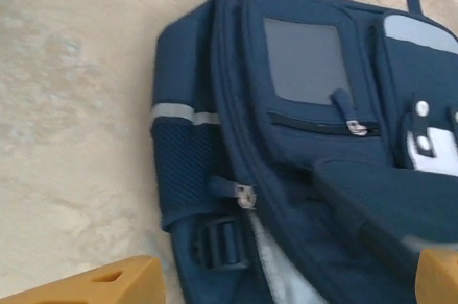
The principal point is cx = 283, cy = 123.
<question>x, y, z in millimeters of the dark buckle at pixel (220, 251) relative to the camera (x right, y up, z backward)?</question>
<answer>(-39, -80, -257)</answer>
